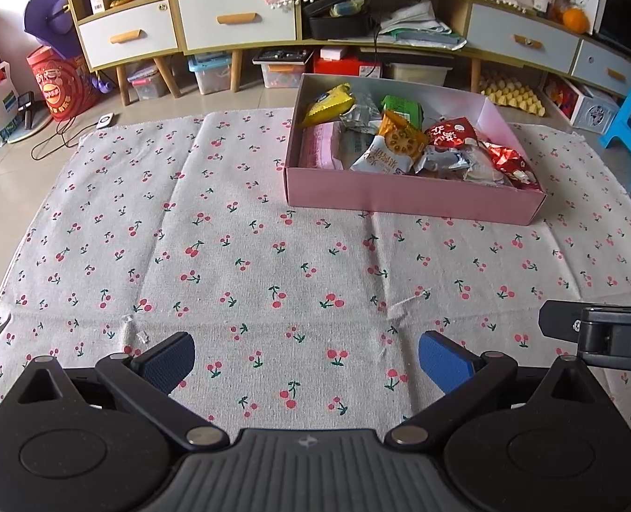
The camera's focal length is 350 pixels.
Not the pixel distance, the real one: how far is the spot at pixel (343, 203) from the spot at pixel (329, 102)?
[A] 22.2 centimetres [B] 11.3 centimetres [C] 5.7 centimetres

[B]

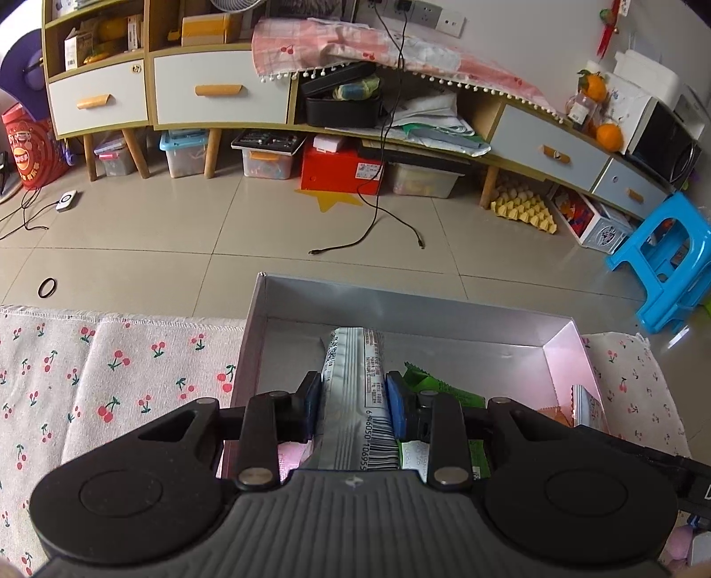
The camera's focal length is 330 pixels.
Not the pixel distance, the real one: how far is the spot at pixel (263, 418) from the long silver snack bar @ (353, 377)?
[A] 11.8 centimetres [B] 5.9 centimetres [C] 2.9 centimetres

[B]

